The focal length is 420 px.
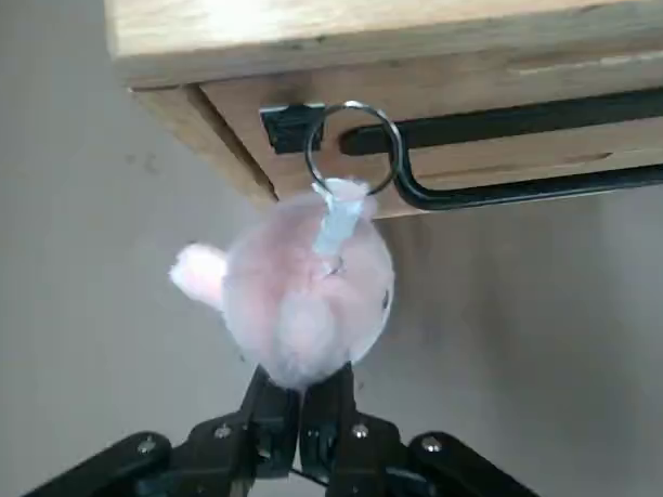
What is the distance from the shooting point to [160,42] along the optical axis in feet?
0.31

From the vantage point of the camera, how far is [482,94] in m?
0.15

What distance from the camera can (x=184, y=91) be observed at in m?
0.11

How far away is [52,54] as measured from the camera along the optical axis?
44.3 centimetres

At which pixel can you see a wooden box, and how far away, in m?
(394, 31), 0.098 m

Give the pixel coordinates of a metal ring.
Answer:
(353, 148)

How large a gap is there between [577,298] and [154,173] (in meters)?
0.45

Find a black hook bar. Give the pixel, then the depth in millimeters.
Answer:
[492,188], 166 millimeters

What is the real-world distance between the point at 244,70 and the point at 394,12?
0.04 meters

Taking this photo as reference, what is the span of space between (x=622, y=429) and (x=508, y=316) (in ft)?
0.50

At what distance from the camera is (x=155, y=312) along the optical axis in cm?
41.8

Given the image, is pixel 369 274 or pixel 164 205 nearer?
pixel 369 274

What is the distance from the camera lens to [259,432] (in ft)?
0.36

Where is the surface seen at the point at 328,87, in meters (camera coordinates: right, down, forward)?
(-0.001, -0.049, 0.126)

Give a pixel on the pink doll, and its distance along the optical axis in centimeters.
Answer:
[302,297], 13.4 centimeters

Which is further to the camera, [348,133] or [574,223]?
[574,223]

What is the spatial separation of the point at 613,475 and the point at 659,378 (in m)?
0.10

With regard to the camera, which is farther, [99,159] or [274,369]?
[99,159]

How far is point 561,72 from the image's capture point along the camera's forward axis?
0.449 ft

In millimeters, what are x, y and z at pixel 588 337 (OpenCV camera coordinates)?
(254, 88, 408)

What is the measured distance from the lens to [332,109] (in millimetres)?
135
